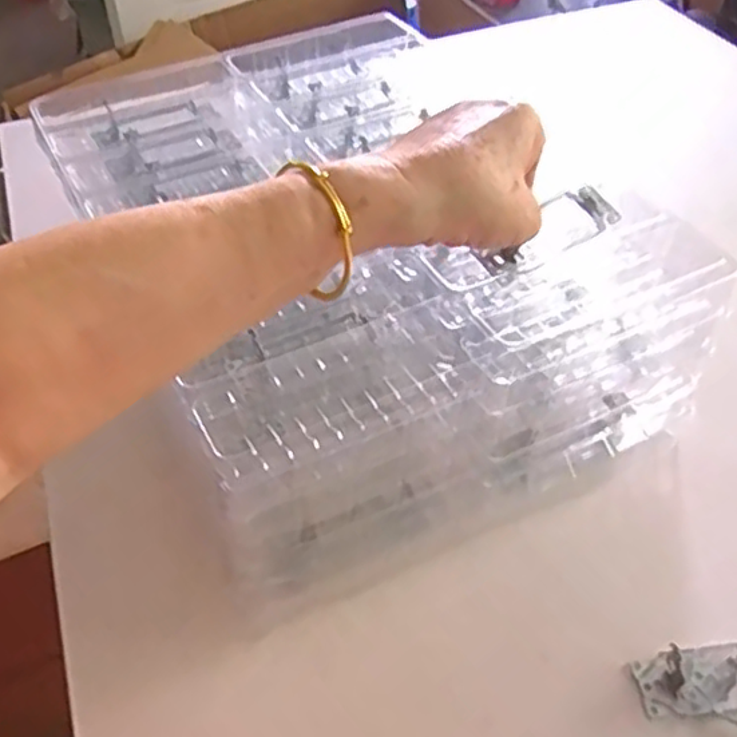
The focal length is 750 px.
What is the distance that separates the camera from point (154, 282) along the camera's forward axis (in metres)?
0.317

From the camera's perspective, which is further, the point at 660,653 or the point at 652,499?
the point at 652,499

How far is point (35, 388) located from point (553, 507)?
1.159 ft

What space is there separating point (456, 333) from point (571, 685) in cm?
21.6

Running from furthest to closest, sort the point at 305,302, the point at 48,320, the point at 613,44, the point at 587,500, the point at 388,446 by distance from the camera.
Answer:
1. the point at 613,44
2. the point at 587,500
3. the point at 305,302
4. the point at 388,446
5. the point at 48,320

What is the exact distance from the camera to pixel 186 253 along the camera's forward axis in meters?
0.321

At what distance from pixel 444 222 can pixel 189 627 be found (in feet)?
0.937

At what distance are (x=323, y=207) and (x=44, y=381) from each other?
142 mm

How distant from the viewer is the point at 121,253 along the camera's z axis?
12.32 inches

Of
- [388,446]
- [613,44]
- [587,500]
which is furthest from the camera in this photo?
[613,44]

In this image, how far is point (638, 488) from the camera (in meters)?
0.537

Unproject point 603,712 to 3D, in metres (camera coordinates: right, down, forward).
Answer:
(0.132, 0.194, 0.427)

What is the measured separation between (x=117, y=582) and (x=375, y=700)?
0.177m

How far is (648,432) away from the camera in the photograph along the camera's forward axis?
53.1 cm

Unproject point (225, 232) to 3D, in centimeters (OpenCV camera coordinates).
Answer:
(-6.2, -5.9, 32.6)

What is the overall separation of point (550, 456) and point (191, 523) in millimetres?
247

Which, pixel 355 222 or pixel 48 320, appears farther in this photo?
pixel 355 222

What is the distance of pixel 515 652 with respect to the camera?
0.452m

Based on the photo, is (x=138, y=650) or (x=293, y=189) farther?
(x=138, y=650)

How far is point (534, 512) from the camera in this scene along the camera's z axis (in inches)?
20.42

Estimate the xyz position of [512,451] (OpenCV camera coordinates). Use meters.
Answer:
(0.091, 0.053, 0.484)

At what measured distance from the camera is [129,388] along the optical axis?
1.115 ft

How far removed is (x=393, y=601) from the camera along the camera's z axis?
1.535ft
